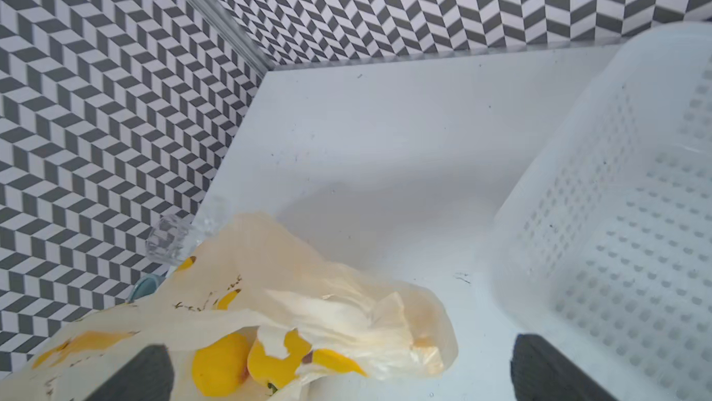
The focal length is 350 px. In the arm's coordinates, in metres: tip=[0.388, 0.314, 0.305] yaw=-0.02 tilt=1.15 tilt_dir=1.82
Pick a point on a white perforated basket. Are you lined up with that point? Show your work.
White perforated basket: at (639, 263)
Where the gripper would land if lowered vertically: (489, 400)
Gap right in the image ≈ 0.144 m
Gap up in the image ≈ 0.089 m
Image right, in the arm's axes = (cos(yaw), sin(yaw)) = (cos(-0.02), sin(-0.02)) = (1.000, -0.020)
Image up, in the arm's axes = (-sin(yaw), cos(yaw)) = (0.020, 1.000)
Move = gap right × image right + gap up × image up = 0.144 × (1.000, -0.020) + 0.089 × (0.020, 1.000) = (0.146, 0.086) m
Goal = tip + move = (0.388, 0.314) + (0.146, 0.086) = (0.534, 0.400) m
Distance to move = √(0.146² + 0.086²) = 0.169 m
Lined up (within 0.02 m)? 0.169 ≥ 0.02, so no
